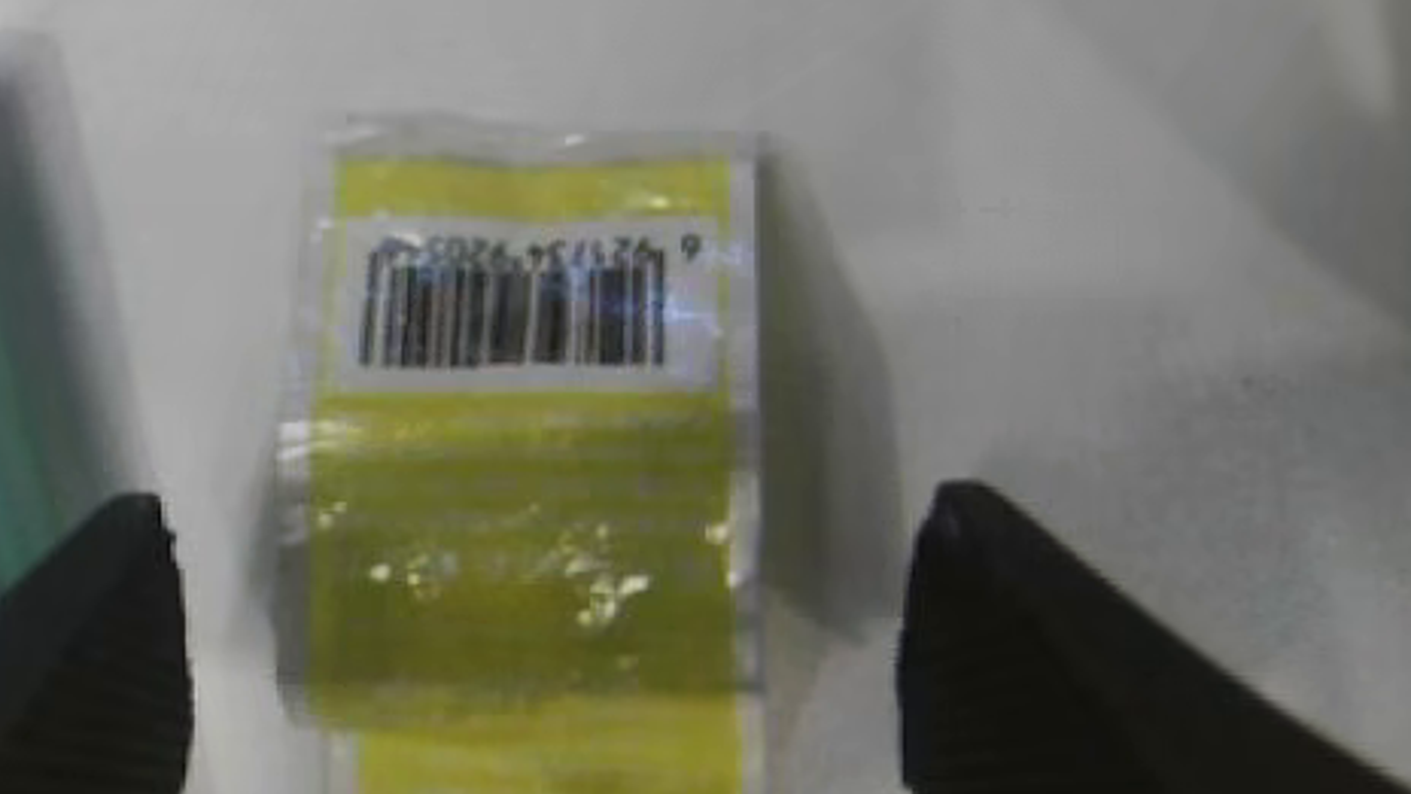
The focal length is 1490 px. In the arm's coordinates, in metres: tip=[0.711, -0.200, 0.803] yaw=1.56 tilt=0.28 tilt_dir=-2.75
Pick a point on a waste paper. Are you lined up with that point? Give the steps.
Waste paper: pixel (530, 582)
Going straight down, the gripper lands at: (532, 533)
Gap right in the picture: about 0.000 m
Gap up in the picture: about -0.002 m
Picture right, in the arm's axes = (cos(yaw), sin(yaw)) = (cos(1.56), sin(1.56)) = (0.011, 1.000)
Picture up, in the arm's axes = (-sin(yaw), cos(yaw)) = (-1.000, 0.011)
Move = gap right * picture right + gap up * picture up = 0.000 * (0.011, 1.000) + (-0.002) * (-1.000, 0.011) = (0.002, 0.000) m
Target = tip + move = (0.711, -0.200) + (0.002, 0.000) = (0.713, -0.200) m
Length of the move = sqrt(0.002^2 + 0.000^2) = 0.002 m
Lined up (within 0.02 m)? 0.002 < 0.02, so yes
